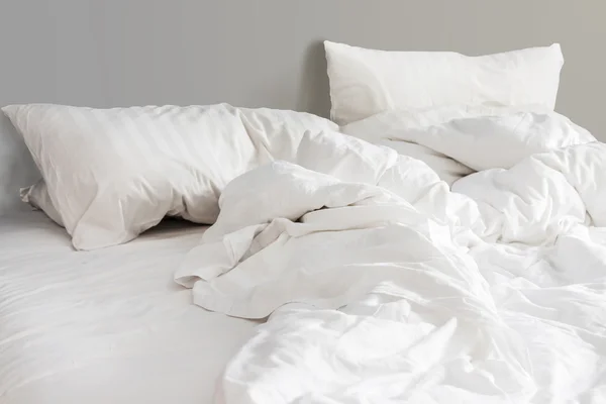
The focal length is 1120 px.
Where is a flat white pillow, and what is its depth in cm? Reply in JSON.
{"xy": [144, 162], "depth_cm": 253.8}
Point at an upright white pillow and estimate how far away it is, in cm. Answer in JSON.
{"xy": [437, 80], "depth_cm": 313.0}
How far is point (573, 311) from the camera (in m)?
2.131
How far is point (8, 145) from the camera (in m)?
2.736
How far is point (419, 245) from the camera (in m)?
2.137
